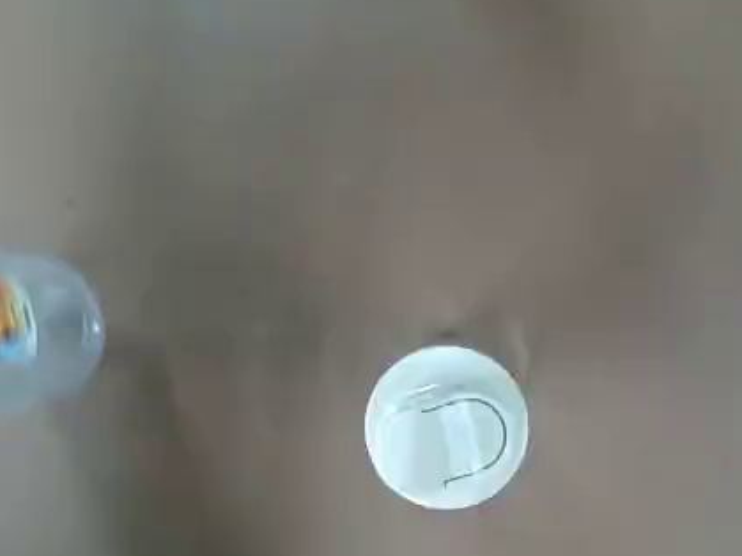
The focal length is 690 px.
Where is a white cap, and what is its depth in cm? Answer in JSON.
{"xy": [447, 413], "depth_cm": 21.7}
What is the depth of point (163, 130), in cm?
45.9
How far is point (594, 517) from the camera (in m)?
0.470
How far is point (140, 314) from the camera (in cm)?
46.5
